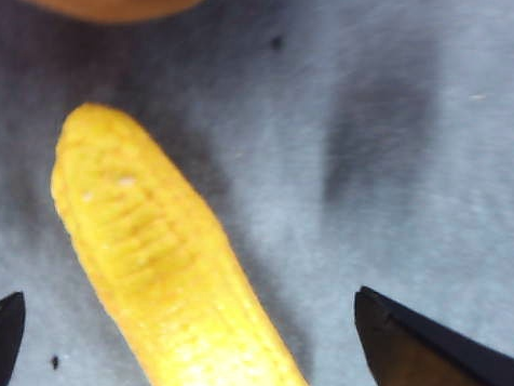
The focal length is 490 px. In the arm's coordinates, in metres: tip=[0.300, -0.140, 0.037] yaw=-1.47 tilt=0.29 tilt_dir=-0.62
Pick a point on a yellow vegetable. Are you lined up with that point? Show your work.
Yellow vegetable: pixel (185, 313)
Going straight down, the gripper lands at: (191, 305)
Error right in the image: about -0.004 m
Error up in the image: about 0.000 m
Image right, in the arm's axes = (cos(yaw), sin(yaw)) = (cos(-1.47), sin(-1.47)) = (0.101, -0.995)
Image up, in the arm's axes = (-sin(yaw), cos(yaw)) = (0.995, 0.101)
Move = error right * image right + error up * image up = -0.004 * (0.101, -0.995) + 0.000 * (0.995, 0.101) = (0.000, 0.004) m
Target = tip + move = (0.300, -0.140) + (0.000, 0.004) = (0.300, -0.136) m
Distance to move = sqrt(0.000^2 + 0.004^2) = 0.004 m
Lined up (within 0.02 m)? 0.004 < 0.02, so yes
